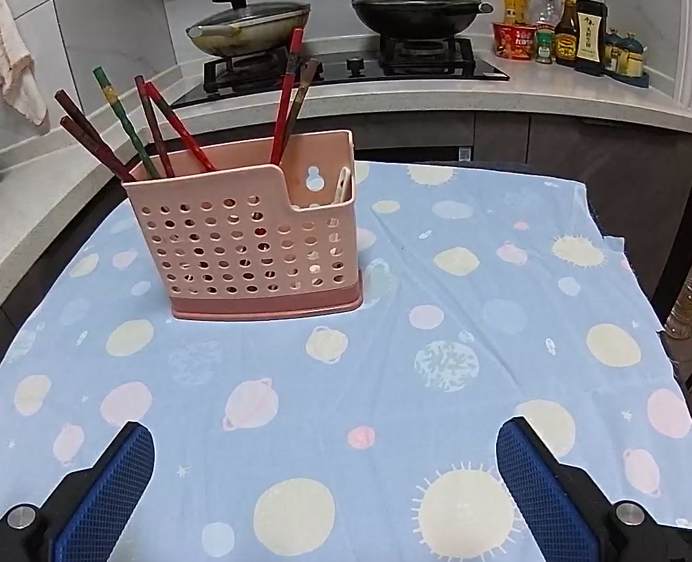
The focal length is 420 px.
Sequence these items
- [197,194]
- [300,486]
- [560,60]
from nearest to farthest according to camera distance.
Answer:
[300,486] < [197,194] < [560,60]

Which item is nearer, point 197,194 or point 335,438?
point 335,438

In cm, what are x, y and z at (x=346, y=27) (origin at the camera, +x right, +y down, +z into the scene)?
(1.0, -79.8, 117.2)

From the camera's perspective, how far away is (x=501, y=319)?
35.7 cm

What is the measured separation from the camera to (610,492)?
0.221m

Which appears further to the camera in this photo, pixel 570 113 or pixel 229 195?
pixel 570 113

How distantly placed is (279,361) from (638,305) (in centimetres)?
35.2

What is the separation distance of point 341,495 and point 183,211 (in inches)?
9.48

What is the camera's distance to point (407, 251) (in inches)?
17.49

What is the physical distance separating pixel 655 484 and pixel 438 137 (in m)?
0.738

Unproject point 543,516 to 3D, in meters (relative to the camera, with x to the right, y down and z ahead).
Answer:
(0.043, 0.049, 0.074)

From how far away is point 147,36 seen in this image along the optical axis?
101.6cm

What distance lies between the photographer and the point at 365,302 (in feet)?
1.271

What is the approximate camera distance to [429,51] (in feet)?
3.108

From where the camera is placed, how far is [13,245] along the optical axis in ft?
1.458

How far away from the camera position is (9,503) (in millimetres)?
230

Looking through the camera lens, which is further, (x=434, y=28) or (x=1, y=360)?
(x=434, y=28)

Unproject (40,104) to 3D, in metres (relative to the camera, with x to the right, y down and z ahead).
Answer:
(-0.679, -0.416, 0.720)

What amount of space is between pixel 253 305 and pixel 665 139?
3.251 ft

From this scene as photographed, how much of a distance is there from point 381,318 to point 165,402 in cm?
19.6

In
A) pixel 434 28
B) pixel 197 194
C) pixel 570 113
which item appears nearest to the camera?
pixel 197 194

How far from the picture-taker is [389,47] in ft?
3.225

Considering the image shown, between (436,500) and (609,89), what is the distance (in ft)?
3.372
